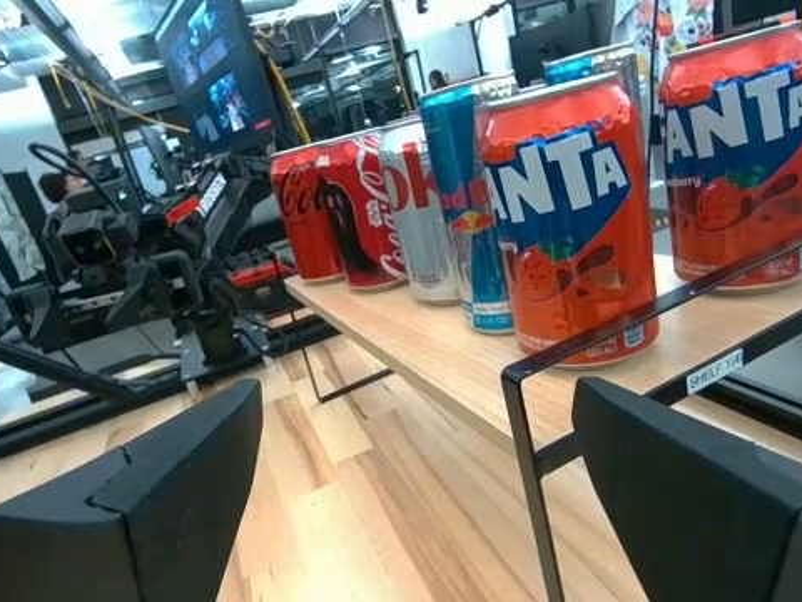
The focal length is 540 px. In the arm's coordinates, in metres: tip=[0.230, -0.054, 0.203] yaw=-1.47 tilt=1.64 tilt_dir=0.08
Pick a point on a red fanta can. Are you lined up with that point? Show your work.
Red fanta can: at (739, 86)
Going straight down, the gripper lands: below the image
Error right in the image ≈ 0.165 m
Error up in the image ≈ 0.157 m
Image right, in the arm's axes = (cos(yaw), sin(yaw)) = (cos(-1.47), sin(-1.47)) = (0.101, -0.995)
Image up, in the arm's axes = (-sin(yaw), cos(yaw)) = (0.995, 0.101)
Move = error right × image right + error up × image up = 0.165 × (0.101, -0.995) + 0.157 × (0.995, 0.101) = (0.173, -0.148) m
New position = tip + move = (0.230, -0.054) + (0.173, -0.148) = (0.403, -0.202) m
Length of the move = √(0.173² + (-0.148)²) = 0.228 m
Lined up (within 0.02 m)? 0.228 ≥ 0.02, so no
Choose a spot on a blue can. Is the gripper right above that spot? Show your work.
Blue can: at (446, 107)
Going straight down, the gripper lands: below the image
Error right in the image ≈ 0.041 m
Error up in the image ≈ 0.191 m
Image right, in the arm's axes = (cos(yaw), sin(yaw)) = (cos(-1.47), sin(-1.47)) = (0.101, -0.995)
Image up, in the arm's axes = (-sin(yaw), cos(yaw)) = (0.995, 0.101)
Move = error right × image right + error up × image up = 0.041 × (0.101, -0.995) + 0.191 × (0.995, 0.101) = (0.194, -0.022) m
New position = tip + move = (0.230, -0.054) + (0.194, -0.022) = (0.424, -0.076) m
Length of the move = √(0.194² + (-0.022)²) = 0.195 m
Lined up (within 0.02 m)? 0.195 ≥ 0.02, so no
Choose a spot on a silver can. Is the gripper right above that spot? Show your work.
Silver can: at (405, 156)
Going straight down, the gripper lands: below the image
Error right in the image ≈ 0.018 m
Error up in the image ≈ 0.249 m
Image right, in the arm's axes = (cos(yaw), sin(yaw)) = (cos(-1.47), sin(-1.47)) = (0.101, -0.995)
Image up, in the arm's axes = (-sin(yaw), cos(yaw)) = (0.995, 0.101)
Move = error right × image right + error up × image up = 0.018 × (0.101, -0.995) + 0.249 × (0.995, 0.101) = (0.250, 0.007) m
New position = tip + move = (0.230, -0.054) + (0.250, 0.007) = (0.480, -0.047) m
Length of the move = √(0.250² + 0.007²) = 0.250 m
Lined up (within 0.02 m)? 0.250 ≥ 0.02, so no
